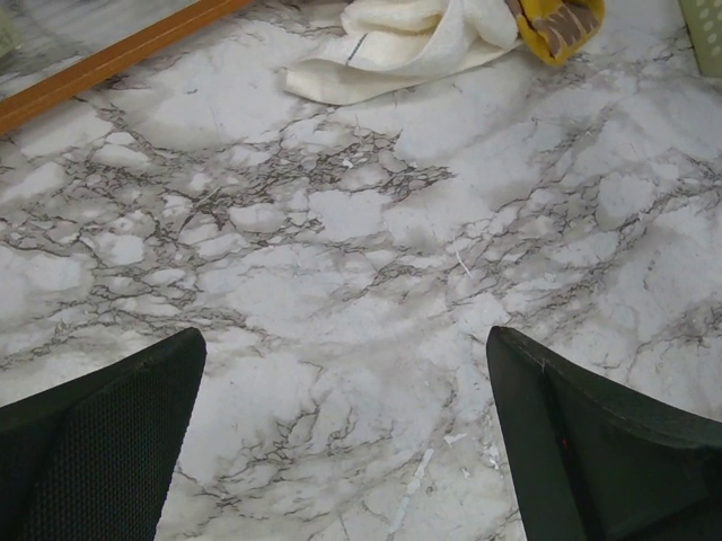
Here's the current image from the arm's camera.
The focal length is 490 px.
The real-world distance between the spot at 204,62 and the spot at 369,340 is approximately 0.25 metres.
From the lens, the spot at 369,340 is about 0.36 metres away.
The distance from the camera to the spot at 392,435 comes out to 0.34 metres.
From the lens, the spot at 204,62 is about 0.37 metres away.
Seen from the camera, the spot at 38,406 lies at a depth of 0.09 metres.
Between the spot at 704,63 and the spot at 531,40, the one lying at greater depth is the spot at 704,63.
